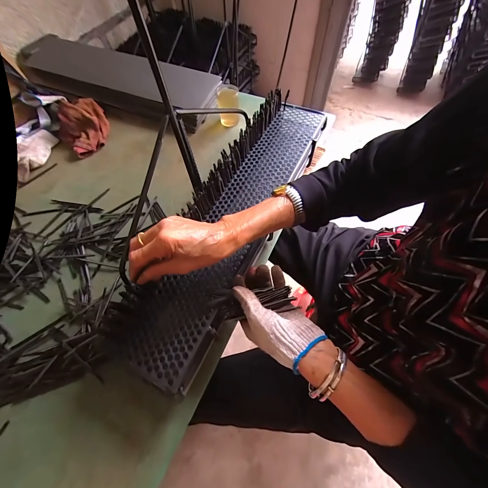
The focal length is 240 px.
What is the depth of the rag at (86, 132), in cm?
64.4
